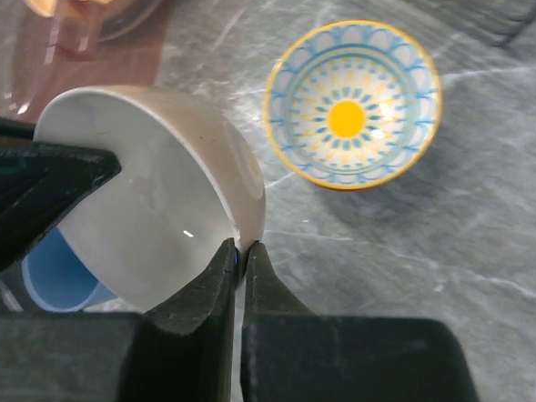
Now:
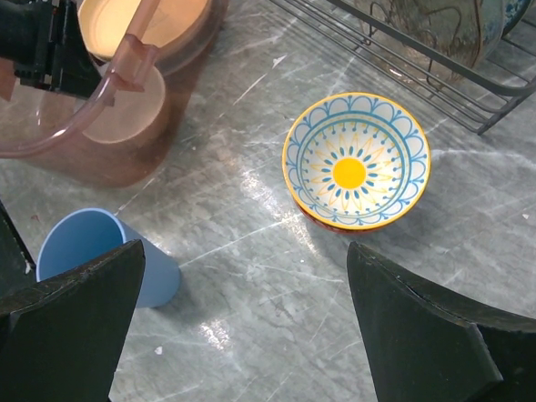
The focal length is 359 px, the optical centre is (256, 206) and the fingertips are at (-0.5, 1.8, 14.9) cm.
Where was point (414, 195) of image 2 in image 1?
[422, 140]
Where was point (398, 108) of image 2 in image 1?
[396, 34]
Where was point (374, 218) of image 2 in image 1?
[377, 172]
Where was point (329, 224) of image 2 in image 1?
[326, 185]
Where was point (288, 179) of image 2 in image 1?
[274, 140]
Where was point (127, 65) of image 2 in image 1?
[69, 29]
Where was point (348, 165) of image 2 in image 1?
[345, 110]
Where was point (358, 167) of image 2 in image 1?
[356, 111]
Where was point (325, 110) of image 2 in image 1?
[309, 49]
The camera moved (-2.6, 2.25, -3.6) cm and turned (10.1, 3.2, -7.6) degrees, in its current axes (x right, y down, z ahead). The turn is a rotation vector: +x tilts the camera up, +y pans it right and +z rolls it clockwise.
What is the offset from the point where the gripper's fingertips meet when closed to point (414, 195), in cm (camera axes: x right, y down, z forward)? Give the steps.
In image 1: (422, 140)
Lens distortion: small
With the camera's turn undone = (422, 140) rotated by (-10.1, -3.2, 7.6) degrees = (399, 225)
Disparity in y = 225 - 195 = 30 px
Pixels from centre = 225 - 206 = 19 px
Depth = (focal length * move down - pixels from centre * move ahead) / disparity = (359 * 2.25 - 19 * (-3.6)) / 30 = (807.75 - (-68.4)) / 30 = 876.15 / 30 = 29.2 cm
Right of the camera = (x - centre x) * depth / focal length = (414 - 256) * 29.2 / 359 = 12.9 cm
Down from the camera = (y - centre y) * depth / focal length = (195 - 206) * 29.2 / 359 = -0.9 cm
From the fingertips = (right, down, depth) - fingertips = (12.9, -0.9, 29.2) - (-0.5, 1.8, 14.9) = (13.4, -2.7, 14.3) cm
Is that point where the fingertips would close? no
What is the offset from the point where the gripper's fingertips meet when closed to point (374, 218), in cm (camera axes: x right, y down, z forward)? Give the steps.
In image 1: (377, 172)
Lens distortion: small
With the camera's turn undone = (377, 172) rotated by (-10.1, -3.2, 7.6) degrees = (355, 250)
Disparity in y = 250 - 218 = 32 px
Pixels from centre = 250 - 206 = 44 px
Depth = (focal length * move down - pixels from centre * move ahead) / disparity = (359 * 2.25 - 44 * (-3.6)) / 32 = (807.75 - (-158.4)) / 32 = 966.15 / 32 = 30.2 cm
Right of the camera = (x - centre x) * depth / focal length = (374 - 256) * 30.2 / 359 = 9.9 cm
Down from the camera = (y - centre y) * depth / focal length = (218 - 206) * 30.2 / 359 = 1.0 cm
From the fingertips = (right, down, depth) - fingertips = (9.9, 1.0, 30.2) - (-0.5, 1.8, 14.9) = (10.4, -0.8, 15.3) cm
Is that point where the fingertips would close? no
